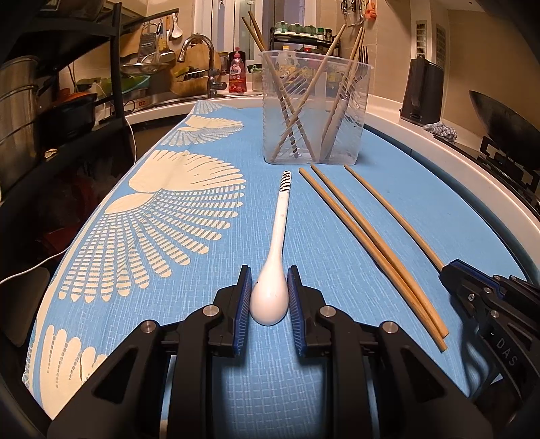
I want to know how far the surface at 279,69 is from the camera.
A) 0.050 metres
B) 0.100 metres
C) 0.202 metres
C
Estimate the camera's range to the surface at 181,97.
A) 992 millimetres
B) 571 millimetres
A
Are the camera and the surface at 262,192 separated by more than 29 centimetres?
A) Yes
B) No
B
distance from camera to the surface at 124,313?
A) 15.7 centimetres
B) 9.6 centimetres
B
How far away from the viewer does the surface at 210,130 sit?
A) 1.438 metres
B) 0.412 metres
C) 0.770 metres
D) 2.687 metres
B
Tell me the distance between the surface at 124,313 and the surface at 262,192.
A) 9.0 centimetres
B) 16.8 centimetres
B
